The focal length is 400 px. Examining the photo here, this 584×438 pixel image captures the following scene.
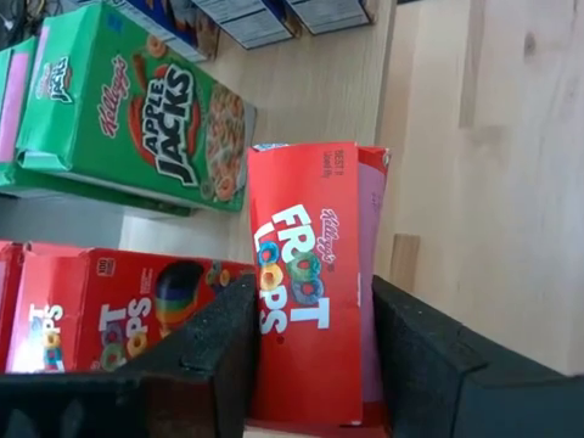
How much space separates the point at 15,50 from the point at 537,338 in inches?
14.74

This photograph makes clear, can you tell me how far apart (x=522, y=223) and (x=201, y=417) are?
0.322 meters

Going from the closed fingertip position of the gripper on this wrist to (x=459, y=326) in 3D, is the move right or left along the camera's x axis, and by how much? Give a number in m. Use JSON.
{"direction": "right", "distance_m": 0.026}

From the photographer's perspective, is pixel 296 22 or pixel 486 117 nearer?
pixel 296 22

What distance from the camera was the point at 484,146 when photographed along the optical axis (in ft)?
1.086

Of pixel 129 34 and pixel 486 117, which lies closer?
pixel 129 34

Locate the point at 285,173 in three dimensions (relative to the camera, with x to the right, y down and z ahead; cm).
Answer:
(-0.2, -1.0, 9.0)

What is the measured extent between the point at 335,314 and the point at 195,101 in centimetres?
16.5

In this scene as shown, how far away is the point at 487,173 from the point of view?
327mm

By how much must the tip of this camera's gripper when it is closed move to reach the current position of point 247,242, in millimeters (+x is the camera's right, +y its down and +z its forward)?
(-34, -5, 140)

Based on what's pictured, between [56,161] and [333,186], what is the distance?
5.00 inches

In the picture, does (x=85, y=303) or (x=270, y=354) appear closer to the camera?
(x=270, y=354)

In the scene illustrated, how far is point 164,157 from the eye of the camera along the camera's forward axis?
0.644 feet

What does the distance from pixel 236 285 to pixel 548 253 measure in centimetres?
28.8

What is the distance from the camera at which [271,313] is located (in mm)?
85

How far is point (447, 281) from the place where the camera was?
0.329 m

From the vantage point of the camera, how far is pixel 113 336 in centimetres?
15.0

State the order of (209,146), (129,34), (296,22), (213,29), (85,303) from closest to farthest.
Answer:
1. (85,303)
2. (129,34)
3. (209,146)
4. (296,22)
5. (213,29)

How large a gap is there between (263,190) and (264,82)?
0.191 metres

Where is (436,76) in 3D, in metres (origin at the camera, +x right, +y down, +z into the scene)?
(0.128, -0.128, 0.358)

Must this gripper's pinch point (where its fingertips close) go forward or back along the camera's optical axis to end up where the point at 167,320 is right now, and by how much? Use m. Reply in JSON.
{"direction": "forward", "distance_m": 0.067}

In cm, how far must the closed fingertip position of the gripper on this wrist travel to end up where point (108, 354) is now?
9.1

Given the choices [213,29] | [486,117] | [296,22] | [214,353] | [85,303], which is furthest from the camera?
[486,117]

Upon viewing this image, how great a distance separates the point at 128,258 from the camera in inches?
6.29

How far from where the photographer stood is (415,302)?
0.287ft

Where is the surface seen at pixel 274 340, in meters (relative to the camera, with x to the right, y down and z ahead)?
(-0.004, 0.026, 0.083)

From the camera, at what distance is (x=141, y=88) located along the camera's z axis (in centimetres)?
18.1
